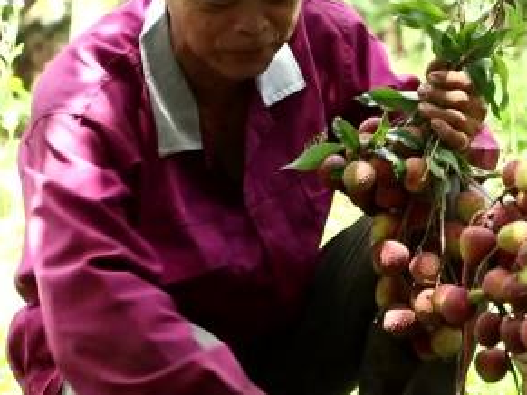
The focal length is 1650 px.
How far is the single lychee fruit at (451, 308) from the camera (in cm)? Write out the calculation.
Edge pixels: (453, 284), (453, 326)
True size ≈ 5.6 cm
Size in pixels = 326 - 284 = 42 px
Depth = focal length * true size / size in pixels = 1650 * 5.6 / 42 = 220.0 cm
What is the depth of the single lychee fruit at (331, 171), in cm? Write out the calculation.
Edge pixels: (333, 153), (333, 190)
True size ≈ 5.3 cm
Size in pixels = 190 - 153 = 37 px
Depth = focal length * true size / size in pixels = 1650 * 5.3 / 37 = 236.4 cm
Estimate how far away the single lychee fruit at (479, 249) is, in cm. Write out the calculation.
Edge pixels: (473, 226), (473, 268)
True size ≈ 5.7 cm
Size in pixels = 268 - 226 = 42 px
Depth = focal length * true size / size in pixels = 1650 * 5.7 / 42 = 223.9 cm
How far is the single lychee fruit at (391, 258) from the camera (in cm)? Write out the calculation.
Edge pixels: (375, 256), (411, 256)
True size ≈ 5.1 cm
Size in pixels = 411 - 375 = 36 px
Depth = focal length * true size / size in pixels = 1650 * 5.1 / 36 = 233.8 cm
